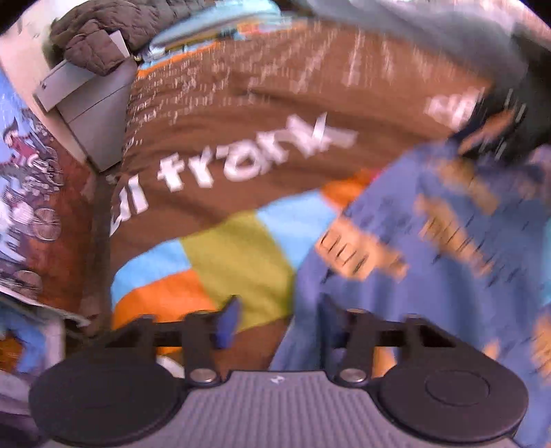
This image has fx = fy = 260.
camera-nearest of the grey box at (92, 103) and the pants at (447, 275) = pants
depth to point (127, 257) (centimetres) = 19.9
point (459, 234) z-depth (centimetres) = 18.6
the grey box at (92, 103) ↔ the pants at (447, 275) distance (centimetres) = 126.4
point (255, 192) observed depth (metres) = 0.230
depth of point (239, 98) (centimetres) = 34.6
